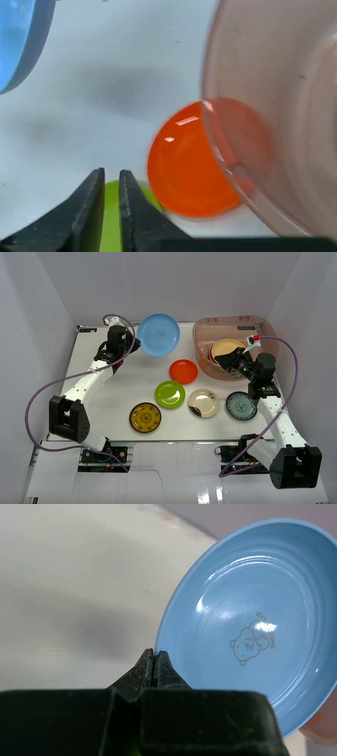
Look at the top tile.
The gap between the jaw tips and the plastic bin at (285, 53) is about 13.7 in.
